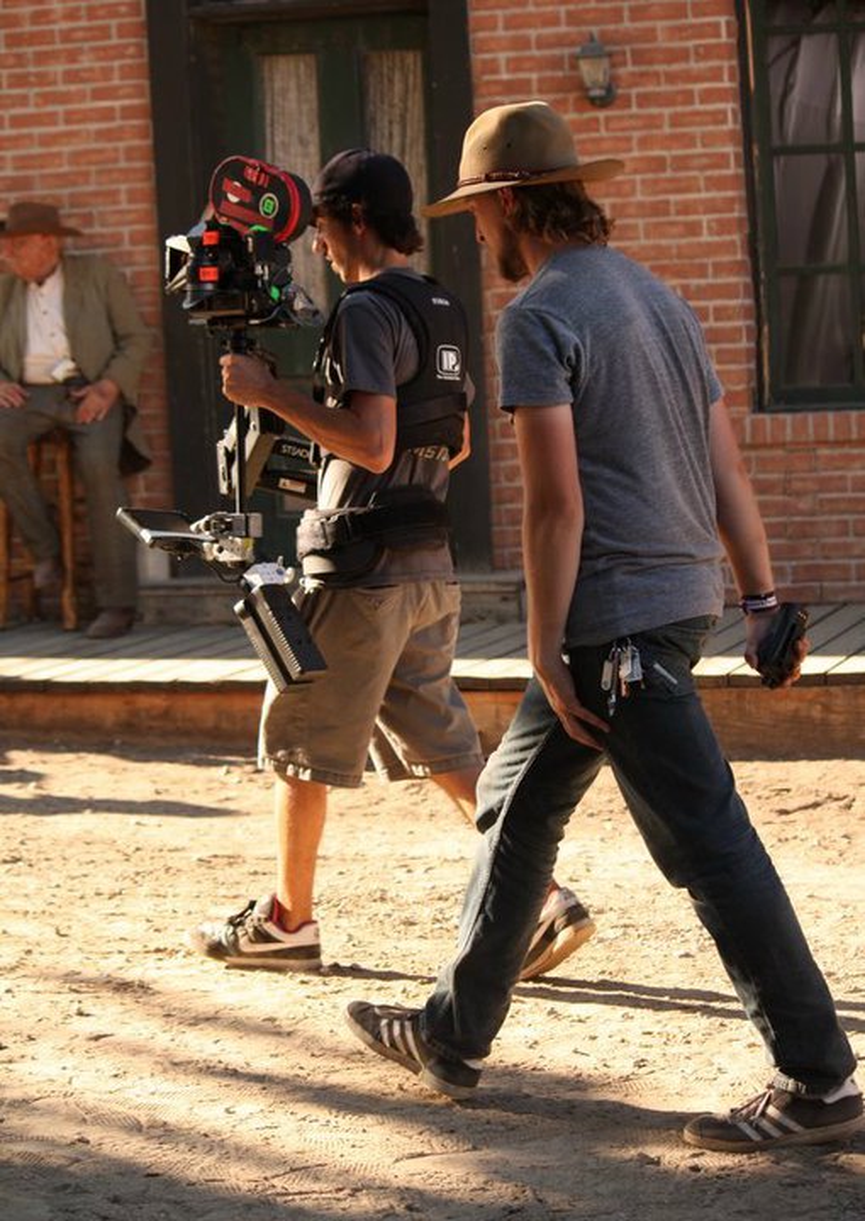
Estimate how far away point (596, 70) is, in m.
16.034
